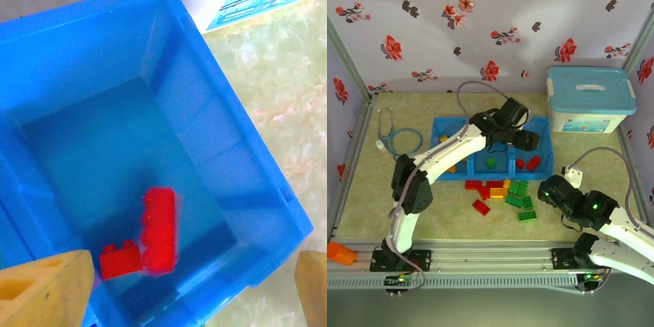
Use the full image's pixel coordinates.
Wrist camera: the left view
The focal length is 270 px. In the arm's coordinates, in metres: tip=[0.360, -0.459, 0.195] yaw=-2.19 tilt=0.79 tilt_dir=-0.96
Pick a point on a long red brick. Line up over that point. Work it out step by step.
Long red brick: at (158, 231)
Where the gripper would land: (143, 233)
Offset right in the picture ≈ 0.012 m
Offset up in the picture ≈ 0.002 m
Picture right, in the arm's axes = (cos(yaw), sin(yaw)) = (cos(-2.19), sin(-2.19)) = (-0.580, -0.814)
Picture up, in the arm's axes = (-sin(yaw), cos(yaw)) = (0.814, -0.580)
Move = offset right × picture right + offset up × picture up = 0.012 × (-0.580, -0.814) + 0.002 × (0.814, -0.580) = (-0.005, -0.011) m
Goal = tip + move = (0.360, -0.459) + (-0.005, -0.011) = (0.355, -0.470) m
Distance to move = √((-0.005)² + (-0.011)²) = 0.012 m
Already lined up (within 0.02 m)? 0.012 < 0.02, so yes
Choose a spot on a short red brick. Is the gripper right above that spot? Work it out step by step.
Short red brick: at (117, 259)
Where the gripper would land: (143, 233)
Offset right in the picture ≈ -0.019 m
Offset up in the picture ≈ -0.021 m
Picture right, in the arm's axes = (cos(yaw), sin(yaw)) = (cos(-2.19), sin(-2.19)) = (-0.580, -0.814)
Picture up, in the arm's axes = (-sin(yaw), cos(yaw)) = (0.814, -0.580)
Move = offset right × picture right + offset up × picture up = -0.019 × (-0.580, -0.814) + (-0.021) × (0.814, -0.580) = (-0.006, 0.028) m
Goal = tip + move = (0.360, -0.459) + (-0.006, 0.028) = (0.354, -0.431) m
Distance to move = √((-0.006)² + 0.028²) = 0.029 m
Lined up (within 0.02 m)? 0.029 ≥ 0.02, so no
